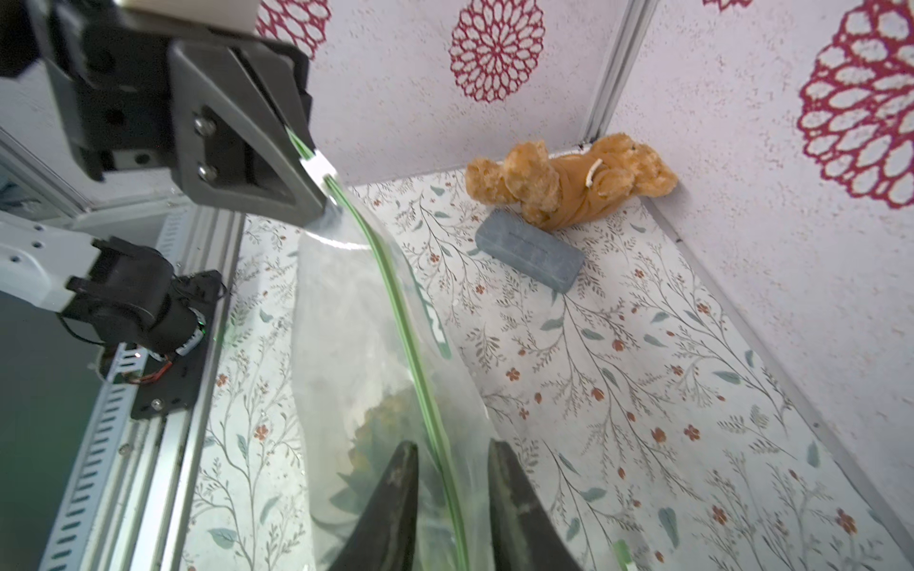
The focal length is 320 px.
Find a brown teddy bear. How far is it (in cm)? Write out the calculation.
Location: (568, 182)
Edges: (477, 201), (660, 158)
Span in pixels = √((660 - 477)² + (201 - 158)²) = 188 px
Real span ≈ 29.1 cm
Depth = focal length · real span / span in pixels = 320 · 29.1 / 188 = 49.5 cm
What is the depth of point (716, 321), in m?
0.458
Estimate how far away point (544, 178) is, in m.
0.413
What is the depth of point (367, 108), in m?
0.587
